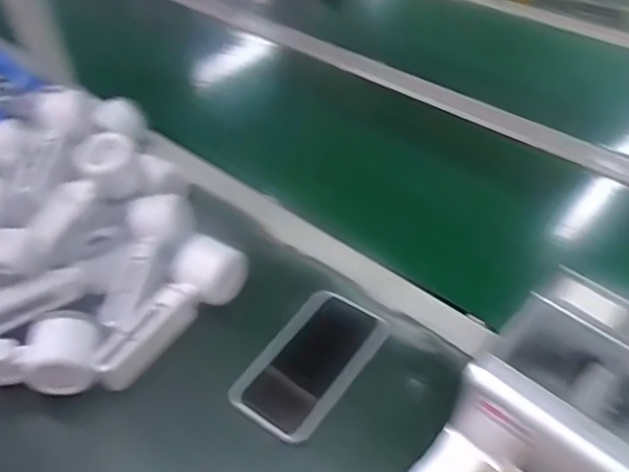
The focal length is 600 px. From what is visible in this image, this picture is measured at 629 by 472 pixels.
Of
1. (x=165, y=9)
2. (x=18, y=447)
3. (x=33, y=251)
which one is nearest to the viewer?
(x=18, y=447)

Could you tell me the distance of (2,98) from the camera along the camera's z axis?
74.4 centimetres

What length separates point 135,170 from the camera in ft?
1.992

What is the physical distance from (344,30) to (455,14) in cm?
24.9

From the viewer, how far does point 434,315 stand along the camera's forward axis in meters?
0.739

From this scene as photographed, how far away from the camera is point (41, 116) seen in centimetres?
62.6

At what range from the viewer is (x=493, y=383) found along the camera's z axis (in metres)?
0.359

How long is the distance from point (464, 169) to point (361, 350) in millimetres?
346

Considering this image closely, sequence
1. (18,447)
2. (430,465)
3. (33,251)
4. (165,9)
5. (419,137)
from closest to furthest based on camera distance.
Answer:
(430,465) < (18,447) < (33,251) < (419,137) < (165,9)

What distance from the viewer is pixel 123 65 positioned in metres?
1.062

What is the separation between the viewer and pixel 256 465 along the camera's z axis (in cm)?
49.1

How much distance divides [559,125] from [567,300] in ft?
3.693

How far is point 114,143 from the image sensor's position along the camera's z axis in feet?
1.933

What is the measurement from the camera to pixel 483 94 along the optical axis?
4.427ft

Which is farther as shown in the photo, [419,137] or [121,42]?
[121,42]

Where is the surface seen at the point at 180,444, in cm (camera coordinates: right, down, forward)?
(-10.9, 17.1, 49.0)

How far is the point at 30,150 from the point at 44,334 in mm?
188

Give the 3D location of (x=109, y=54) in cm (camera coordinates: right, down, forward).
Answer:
(-34.9, -30.7, 101.5)

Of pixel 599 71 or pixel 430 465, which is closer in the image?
pixel 430 465

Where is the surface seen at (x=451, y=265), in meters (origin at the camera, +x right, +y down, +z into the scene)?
(0.185, 0.040, 0.809)

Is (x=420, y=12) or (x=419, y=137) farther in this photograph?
(x=420, y=12)

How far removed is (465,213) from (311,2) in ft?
1.731

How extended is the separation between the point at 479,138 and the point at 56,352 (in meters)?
0.551
